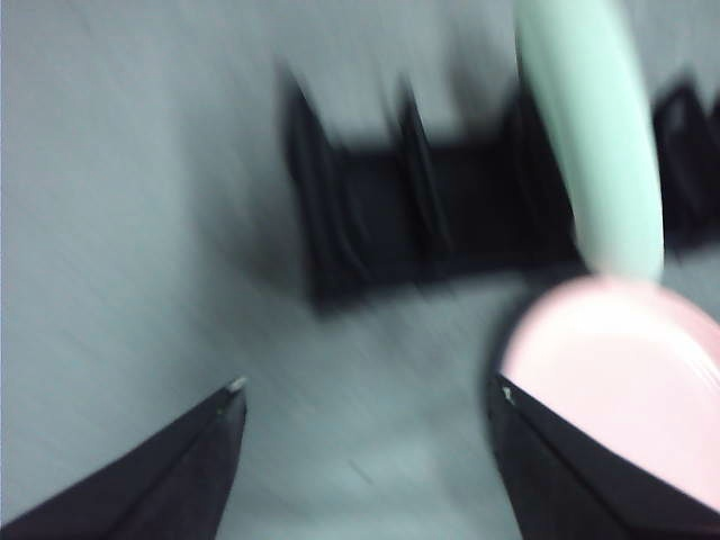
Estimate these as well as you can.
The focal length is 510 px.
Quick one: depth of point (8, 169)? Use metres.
Roughly 0.340 metres
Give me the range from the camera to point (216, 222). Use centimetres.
Roughly 35.2 centimetres
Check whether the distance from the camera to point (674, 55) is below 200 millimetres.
Nope
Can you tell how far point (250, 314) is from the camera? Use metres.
Roughly 0.333 metres
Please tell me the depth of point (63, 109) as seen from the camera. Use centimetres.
Roughly 36.2 centimetres
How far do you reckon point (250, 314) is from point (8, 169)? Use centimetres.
Roughly 18.8 centimetres
